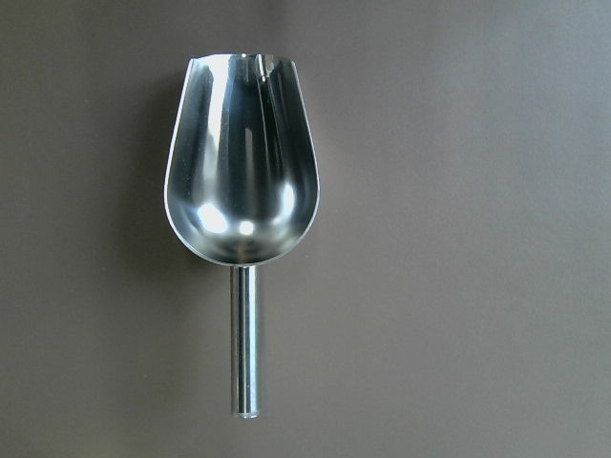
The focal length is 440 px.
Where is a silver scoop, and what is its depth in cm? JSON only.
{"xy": [242, 174], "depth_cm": 28.8}
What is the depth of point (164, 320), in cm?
32.3
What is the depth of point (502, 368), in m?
0.335
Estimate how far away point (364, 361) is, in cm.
33.1
